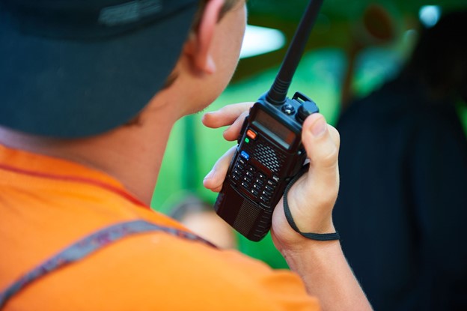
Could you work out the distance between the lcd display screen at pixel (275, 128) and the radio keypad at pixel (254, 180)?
6.3cm.

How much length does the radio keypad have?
4.6cm.

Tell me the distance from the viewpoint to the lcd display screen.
80.4cm.

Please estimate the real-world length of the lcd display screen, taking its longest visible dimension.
3.9cm.

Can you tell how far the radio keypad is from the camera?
84.4cm.

